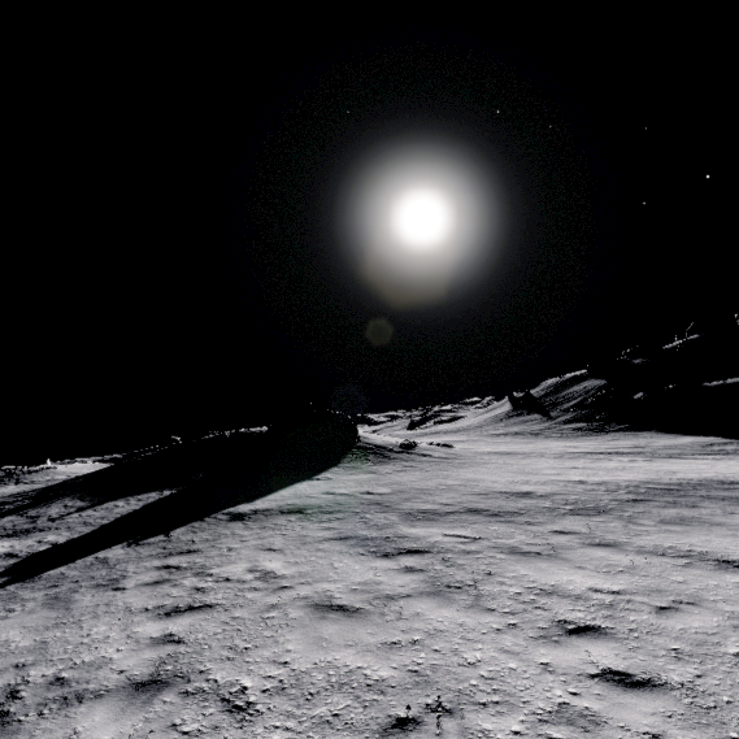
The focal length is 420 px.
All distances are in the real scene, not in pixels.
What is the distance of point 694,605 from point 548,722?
347 centimetres

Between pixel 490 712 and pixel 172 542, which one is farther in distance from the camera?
pixel 172 542

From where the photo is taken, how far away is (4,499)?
27.8 m

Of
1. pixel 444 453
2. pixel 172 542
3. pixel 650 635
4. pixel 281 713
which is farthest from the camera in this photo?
pixel 444 453

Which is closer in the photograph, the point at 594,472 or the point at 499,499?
the point at 499,499

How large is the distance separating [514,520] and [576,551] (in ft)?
9.08

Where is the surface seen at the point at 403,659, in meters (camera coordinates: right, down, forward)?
(0.40, 3.42, 4.91)

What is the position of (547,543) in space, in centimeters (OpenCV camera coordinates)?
(373, 370, 878)

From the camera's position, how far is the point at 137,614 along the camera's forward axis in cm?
703

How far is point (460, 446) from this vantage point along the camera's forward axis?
38.4 m

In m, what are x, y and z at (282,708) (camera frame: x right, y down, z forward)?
(-0.88, 3.47, 4.25)

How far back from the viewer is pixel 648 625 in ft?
17.3

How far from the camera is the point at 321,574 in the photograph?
8020mm

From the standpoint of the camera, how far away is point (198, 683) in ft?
15.9

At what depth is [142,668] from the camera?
5319mm

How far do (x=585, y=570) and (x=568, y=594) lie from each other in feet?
3.81

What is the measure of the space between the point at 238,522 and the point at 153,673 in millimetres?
8415

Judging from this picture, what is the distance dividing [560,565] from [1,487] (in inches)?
2229

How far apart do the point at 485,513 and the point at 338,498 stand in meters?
5.81

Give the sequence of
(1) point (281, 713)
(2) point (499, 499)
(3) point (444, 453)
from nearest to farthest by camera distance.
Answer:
(1) point (281, 713) → (2) point (499, 499) → (3) point (444, 453)

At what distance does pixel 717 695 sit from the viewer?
3.96 metres

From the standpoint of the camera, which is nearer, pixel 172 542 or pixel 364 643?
pixel 364 643

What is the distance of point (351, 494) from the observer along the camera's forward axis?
16.2 meters
